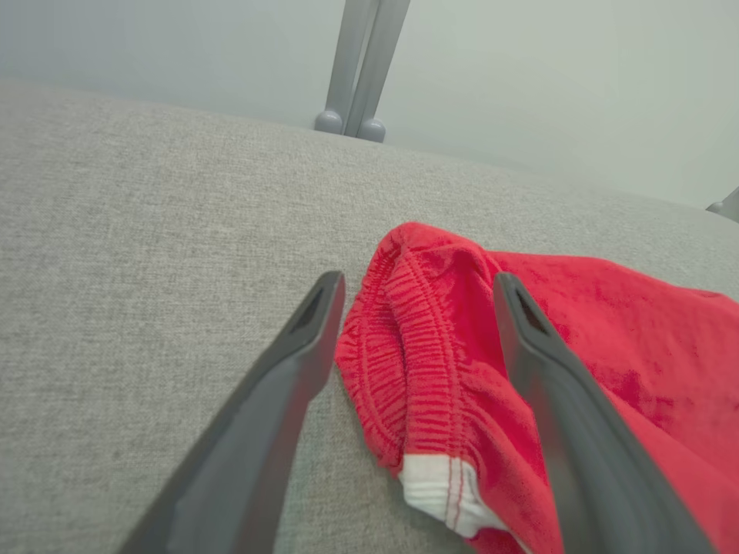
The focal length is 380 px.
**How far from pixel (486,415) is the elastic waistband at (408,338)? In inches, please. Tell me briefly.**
Around 1.4 in.

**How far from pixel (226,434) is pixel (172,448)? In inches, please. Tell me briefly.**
Around 3.0 in.

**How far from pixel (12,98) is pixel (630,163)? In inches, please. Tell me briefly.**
Around 36.2 in.

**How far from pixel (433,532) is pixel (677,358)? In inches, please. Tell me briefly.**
Around 4.0 in.

